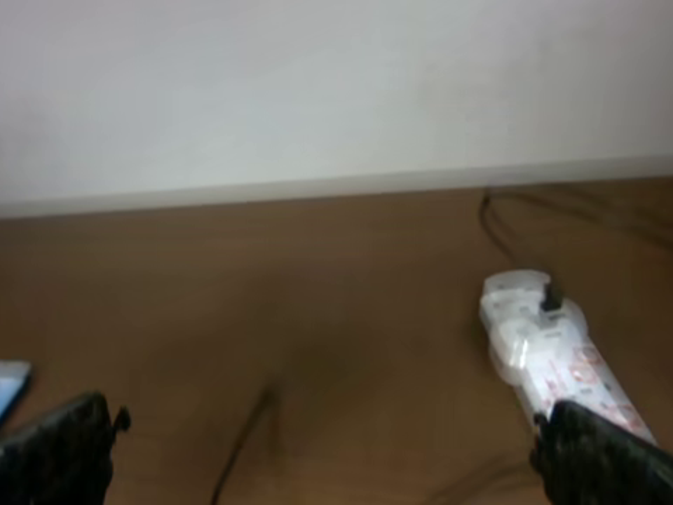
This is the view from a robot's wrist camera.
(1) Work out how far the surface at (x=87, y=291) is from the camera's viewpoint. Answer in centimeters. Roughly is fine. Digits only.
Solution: 59
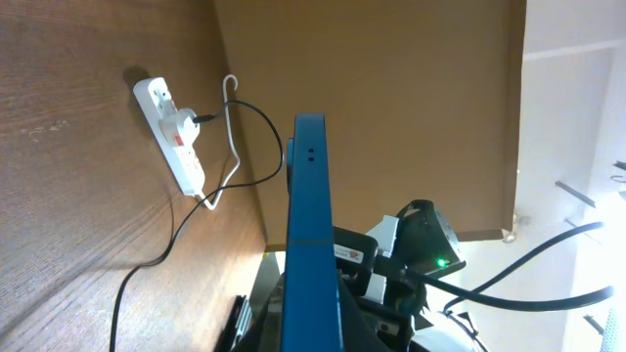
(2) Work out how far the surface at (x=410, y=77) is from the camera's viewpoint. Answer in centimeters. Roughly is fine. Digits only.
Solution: 87
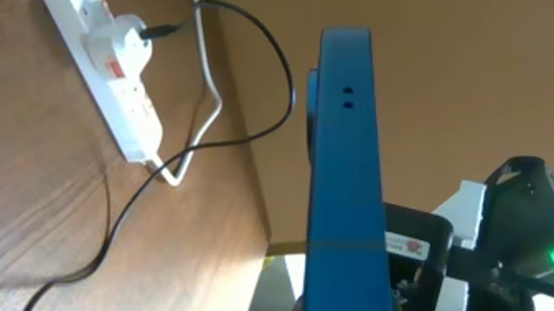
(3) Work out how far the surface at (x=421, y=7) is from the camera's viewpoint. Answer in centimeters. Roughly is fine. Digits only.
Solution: 86
